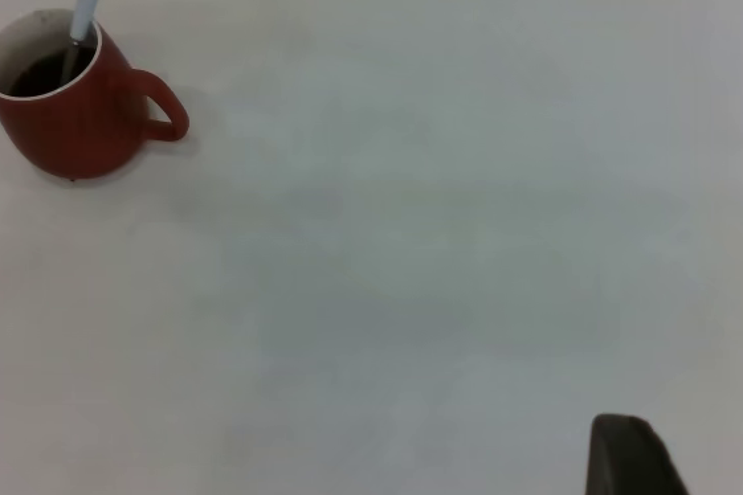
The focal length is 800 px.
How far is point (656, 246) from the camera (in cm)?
53.2
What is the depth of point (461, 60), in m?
0.613
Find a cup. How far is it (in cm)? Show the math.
Location: (72, 125)
Edges: (4, 126), (127, 65)
Size in pixels = sqrt((127 - 4)**2 + (126 - 65)**2) = 137 px
True size ~ 8.7 cm
Depth = focal length * true size / size in pixels = 800 * 8.7 / 137 = 50.8 cm
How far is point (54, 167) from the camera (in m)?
0.546
